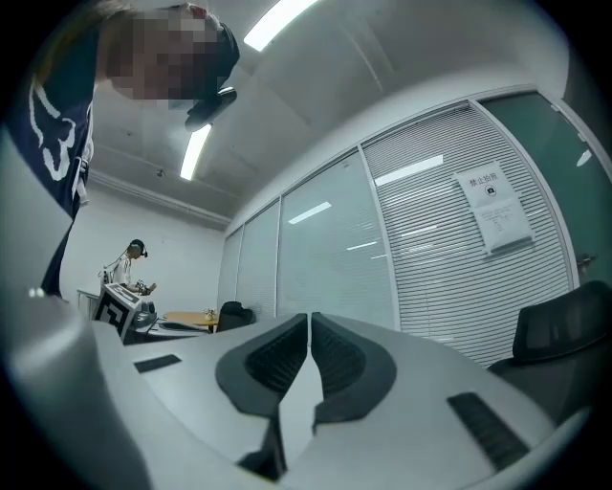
Between the surface at (189, 290) and the surface at (243, 272), the more distant from the lens is the surface at (189, 290).
Between the surface at (260, 214) and the surface at (259, 314), the more distant from the lens is the surface at (260, 214).
Between the surface at (271, 138) and the surface at (215, 231), the more distant from the lens is the surface at (215, 231).
Seen from the camera, the surface at (248, 226) lies at a depth of 2.39 m.
